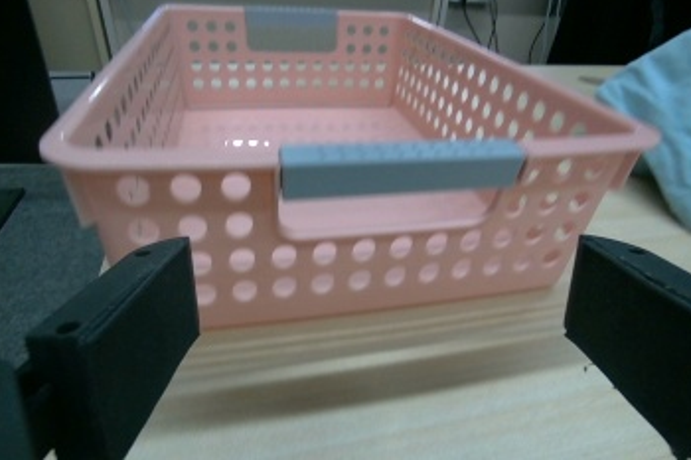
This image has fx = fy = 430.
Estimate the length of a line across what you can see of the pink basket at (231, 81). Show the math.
Physical size ≈ 19.8 cm
Edges: (49, 160), (623, 182)
Size in pixels = √((623 - 49)² + (182 - 160)²) = 574 px
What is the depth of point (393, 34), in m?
0.39
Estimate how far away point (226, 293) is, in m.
0.16
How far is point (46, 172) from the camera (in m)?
1.49
